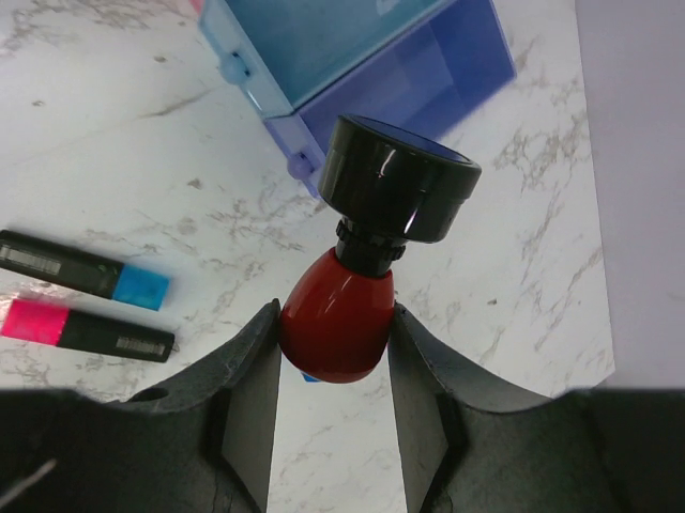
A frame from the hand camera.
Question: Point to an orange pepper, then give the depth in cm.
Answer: not in this picture

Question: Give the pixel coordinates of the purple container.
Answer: (x=428, y=87)

